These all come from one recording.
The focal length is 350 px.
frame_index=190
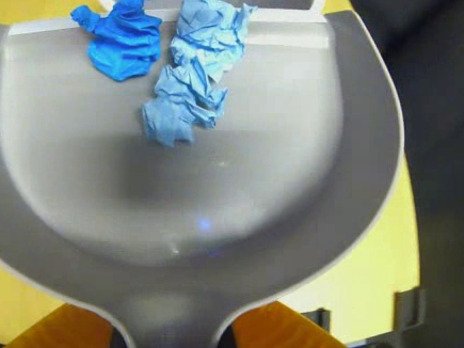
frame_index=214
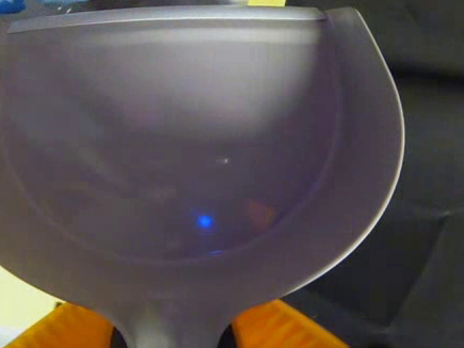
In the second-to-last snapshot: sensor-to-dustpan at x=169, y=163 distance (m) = 0.158
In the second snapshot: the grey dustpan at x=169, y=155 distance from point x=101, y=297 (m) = 0.081
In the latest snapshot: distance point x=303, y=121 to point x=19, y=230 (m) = 0.143
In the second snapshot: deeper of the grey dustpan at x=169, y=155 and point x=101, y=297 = grey dustpan at x=169, y=155
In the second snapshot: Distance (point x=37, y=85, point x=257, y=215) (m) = 0.130
